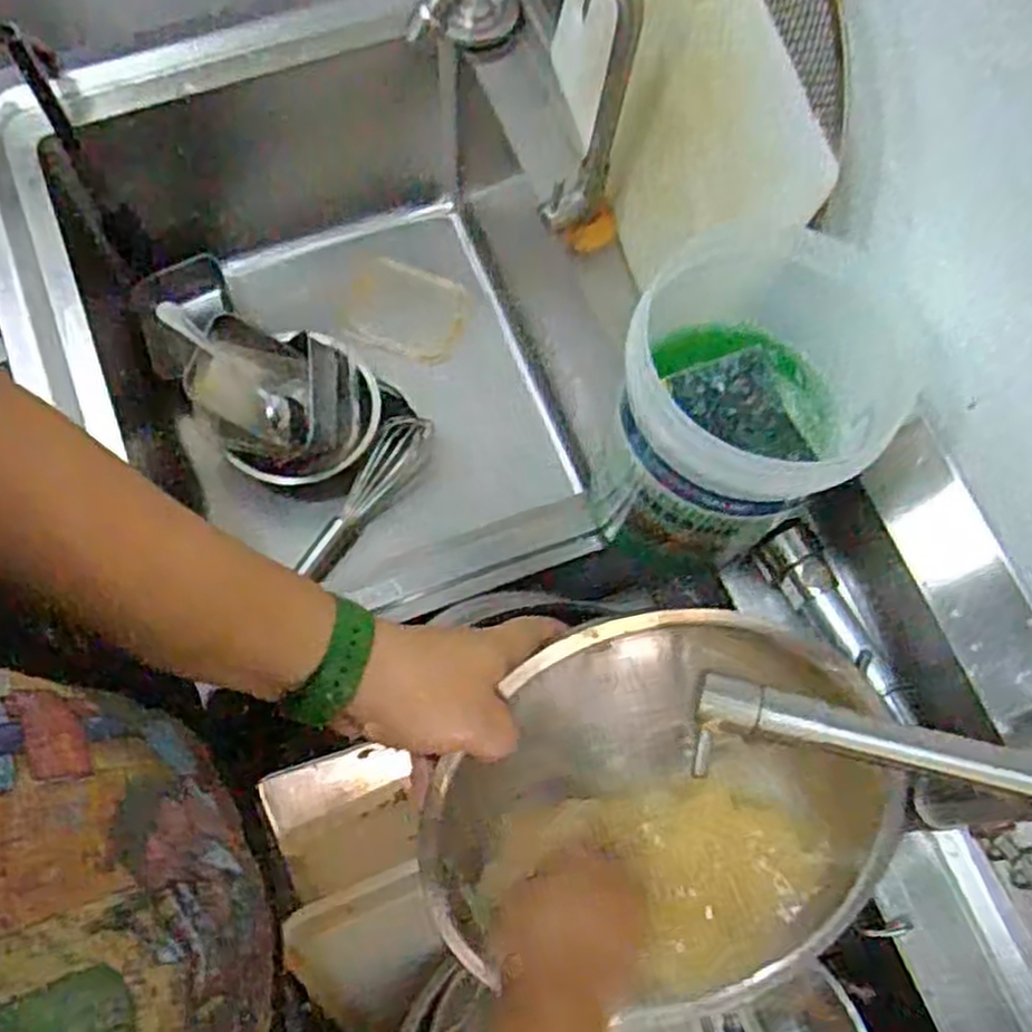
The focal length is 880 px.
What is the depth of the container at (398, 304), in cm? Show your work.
Edge pixels: (346, 292), (465, 331)
Physical size ≈ 14.6 cm
Apparent size = √((465 − 346)² + (331 − 292)²) = 125 px
Distance from the camera = focal length × physical size / apparent size = 880 × 14.6 / 125 = 102.8 cm
